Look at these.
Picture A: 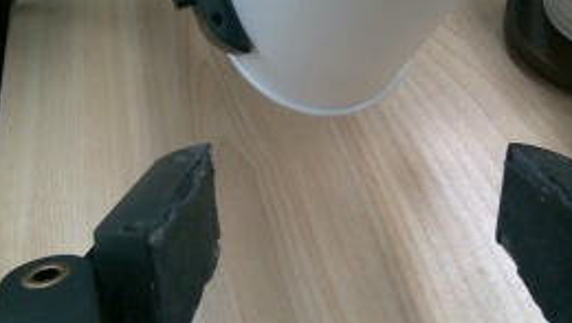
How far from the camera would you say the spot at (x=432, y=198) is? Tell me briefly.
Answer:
Depth: 7.6 in.
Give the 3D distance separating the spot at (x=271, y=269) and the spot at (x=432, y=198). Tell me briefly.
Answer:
Estimated: 2.8 in.
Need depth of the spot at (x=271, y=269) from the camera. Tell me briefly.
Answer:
Looks like 7.7 in.
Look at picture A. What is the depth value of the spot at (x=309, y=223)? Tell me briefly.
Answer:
Looks like 8.0 in.
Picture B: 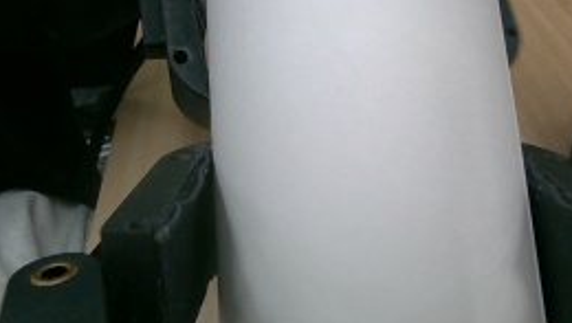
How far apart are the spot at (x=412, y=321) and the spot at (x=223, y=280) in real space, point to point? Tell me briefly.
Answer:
Roughly 1.3 in in a straight line.
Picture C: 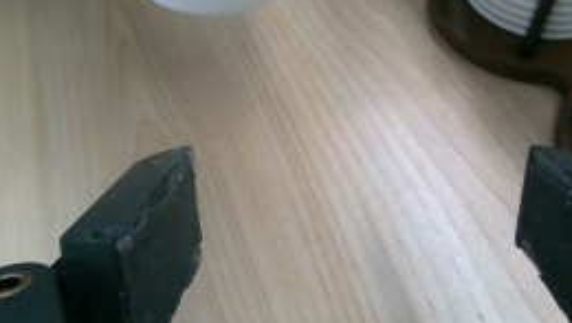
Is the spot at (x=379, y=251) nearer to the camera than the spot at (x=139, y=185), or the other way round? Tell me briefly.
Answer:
Going with the spot at (x=139, y=185).
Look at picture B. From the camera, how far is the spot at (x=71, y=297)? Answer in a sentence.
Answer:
The camera is 2.5 in from the spot at (x=71, y=297).
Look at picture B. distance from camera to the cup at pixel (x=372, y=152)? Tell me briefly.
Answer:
Somewhere near 2.8 in.
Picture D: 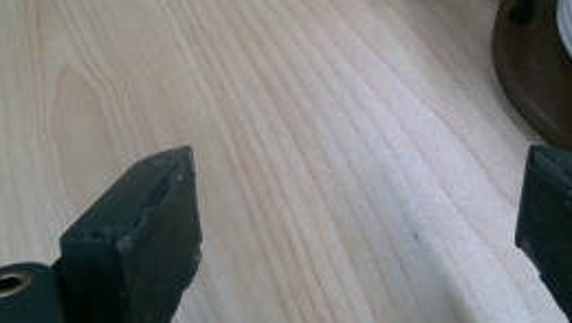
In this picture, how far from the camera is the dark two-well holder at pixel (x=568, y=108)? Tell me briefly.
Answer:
5.9 in, roughly.
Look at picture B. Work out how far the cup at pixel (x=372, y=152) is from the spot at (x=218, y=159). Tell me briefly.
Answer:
Just about 1.2 in.
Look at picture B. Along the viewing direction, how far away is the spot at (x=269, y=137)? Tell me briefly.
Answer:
About 3.1 in.
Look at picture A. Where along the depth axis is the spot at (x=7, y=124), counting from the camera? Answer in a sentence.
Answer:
It's about 11.3 in away.
